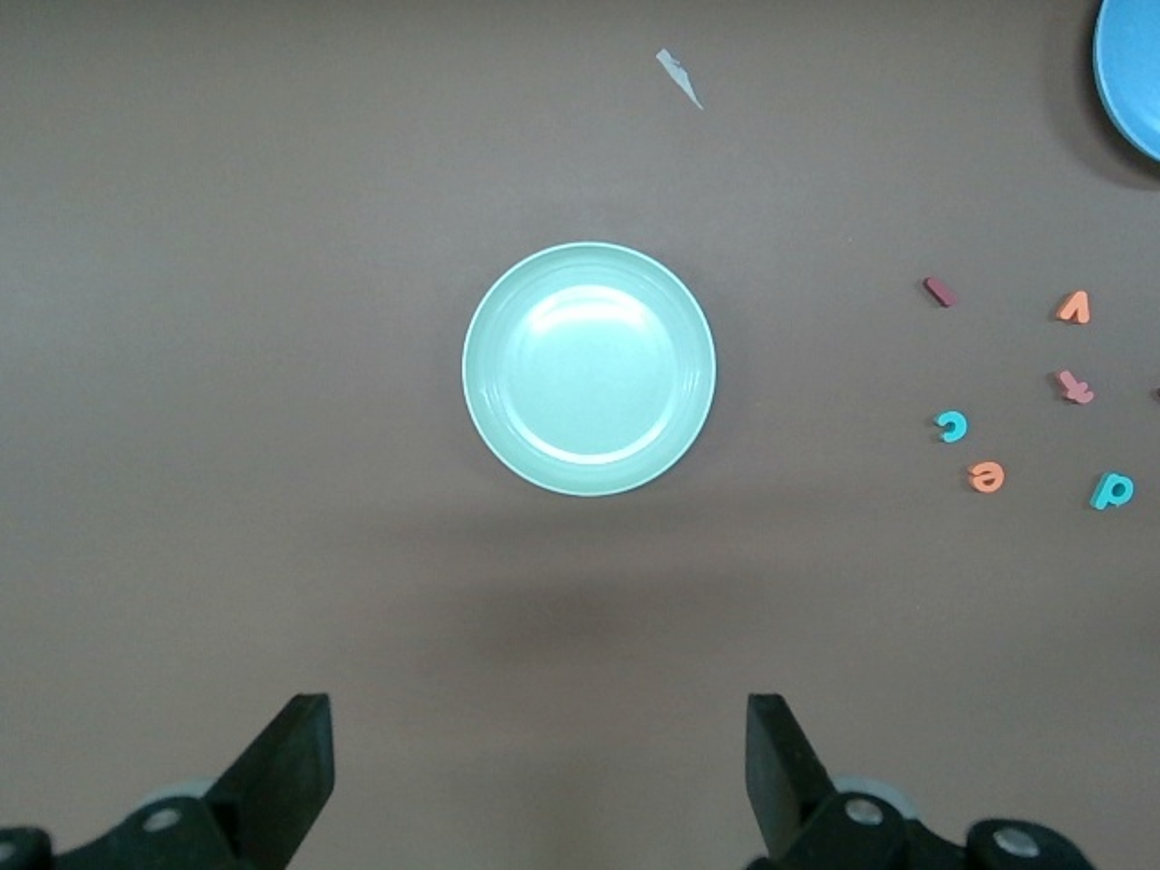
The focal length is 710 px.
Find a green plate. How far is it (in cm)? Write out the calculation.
Position in the image: (589, 363)
Endpoints: (463, 369), (715, 369)
Apparent size = 715 - 463 = 252 px
True size ≈ 19.7 cm
Distance from the camera = focal length * true size / apparent size = 710 * 19.7 / 252 = 55.5 cm
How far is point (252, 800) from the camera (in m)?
0.115
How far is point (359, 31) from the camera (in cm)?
54.2
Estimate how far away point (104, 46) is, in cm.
54.8
